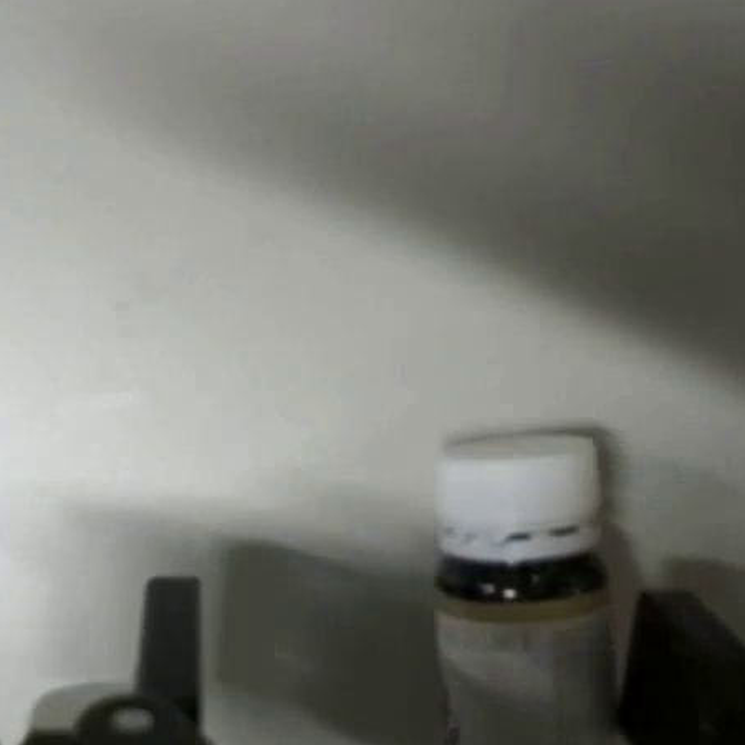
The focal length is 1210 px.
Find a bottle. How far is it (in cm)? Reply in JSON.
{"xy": [522, 573], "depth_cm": 16.8}
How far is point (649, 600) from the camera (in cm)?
16.1
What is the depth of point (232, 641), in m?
0.187
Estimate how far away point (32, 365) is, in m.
0.180
